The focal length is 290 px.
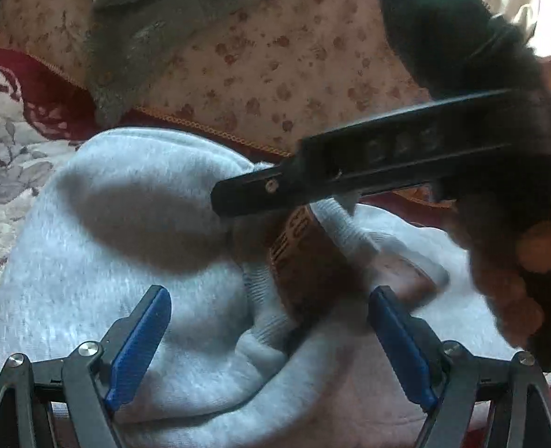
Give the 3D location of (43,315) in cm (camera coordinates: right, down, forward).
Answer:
(-10.3, 4.2, 9.2)

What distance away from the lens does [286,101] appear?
0.468 meters

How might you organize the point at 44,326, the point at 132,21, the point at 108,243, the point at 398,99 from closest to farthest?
1. the point at 44,326
2. the point at 108,243
3. the point at 132,21
4. the point at 398,99

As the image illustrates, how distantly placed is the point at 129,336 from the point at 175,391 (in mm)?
39

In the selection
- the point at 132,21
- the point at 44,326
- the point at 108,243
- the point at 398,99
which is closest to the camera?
the point at 44,326

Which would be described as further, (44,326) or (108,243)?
(108,243)

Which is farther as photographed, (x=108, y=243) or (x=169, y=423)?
(x=108, y=243)

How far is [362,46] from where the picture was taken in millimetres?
474

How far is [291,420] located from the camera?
0.101 metres

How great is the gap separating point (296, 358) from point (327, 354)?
0.013 metres

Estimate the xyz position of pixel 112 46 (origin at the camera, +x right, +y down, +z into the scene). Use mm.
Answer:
(-281, -303, 366)

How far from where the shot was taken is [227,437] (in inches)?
3.80

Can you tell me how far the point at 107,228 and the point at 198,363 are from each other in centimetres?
8.1

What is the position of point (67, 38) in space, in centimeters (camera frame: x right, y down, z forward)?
(-40.5, -35.5, 35.8)

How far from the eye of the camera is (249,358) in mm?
120

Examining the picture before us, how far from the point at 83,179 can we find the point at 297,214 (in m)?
0.118

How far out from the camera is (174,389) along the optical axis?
100 millimetres

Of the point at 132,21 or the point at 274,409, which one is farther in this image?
the point at 132,21

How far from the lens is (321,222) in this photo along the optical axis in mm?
125

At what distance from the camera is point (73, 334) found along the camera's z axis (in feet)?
0.309

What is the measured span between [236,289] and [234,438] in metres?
0.071

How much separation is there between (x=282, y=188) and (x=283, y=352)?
0.074m

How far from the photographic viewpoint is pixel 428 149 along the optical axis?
0.212 feet
